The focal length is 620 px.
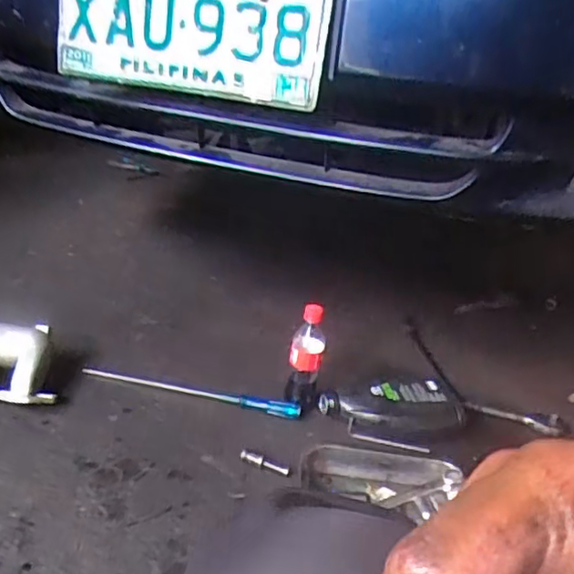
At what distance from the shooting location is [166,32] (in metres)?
0.80

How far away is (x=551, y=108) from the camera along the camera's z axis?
0.75m

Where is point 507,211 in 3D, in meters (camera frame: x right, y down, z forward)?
(0.285, -0.097, 0.794)

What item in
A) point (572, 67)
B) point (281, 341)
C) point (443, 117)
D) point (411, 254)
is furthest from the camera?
point (411, 254)

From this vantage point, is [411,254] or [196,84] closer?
[196,84]

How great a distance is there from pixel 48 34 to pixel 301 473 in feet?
2.39

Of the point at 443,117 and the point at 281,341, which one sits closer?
the point at 443,117

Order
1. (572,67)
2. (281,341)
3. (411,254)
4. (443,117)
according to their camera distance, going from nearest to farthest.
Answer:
(443,117)
(572,67)
(281,341)
(411,254)

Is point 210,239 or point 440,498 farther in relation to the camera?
point 210,239

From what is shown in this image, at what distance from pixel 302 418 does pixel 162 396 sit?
243 millimetres

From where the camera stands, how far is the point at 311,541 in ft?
0.93

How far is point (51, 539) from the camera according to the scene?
2.557 ft

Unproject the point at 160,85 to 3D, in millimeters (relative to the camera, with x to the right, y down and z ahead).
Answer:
(-170, -272, 829)

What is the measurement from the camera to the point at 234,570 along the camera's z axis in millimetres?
262

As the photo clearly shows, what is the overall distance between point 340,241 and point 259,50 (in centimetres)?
84.8

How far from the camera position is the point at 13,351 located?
103.8 centimetres

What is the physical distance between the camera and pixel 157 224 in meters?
1.72

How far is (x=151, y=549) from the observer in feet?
2.59

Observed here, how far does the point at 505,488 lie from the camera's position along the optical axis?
0.496 feet

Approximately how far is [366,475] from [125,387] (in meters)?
0.44

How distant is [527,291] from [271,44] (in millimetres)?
980

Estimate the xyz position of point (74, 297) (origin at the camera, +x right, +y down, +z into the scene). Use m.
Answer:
(-0.455, 0.022, 1.317)

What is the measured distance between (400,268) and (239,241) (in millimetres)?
449
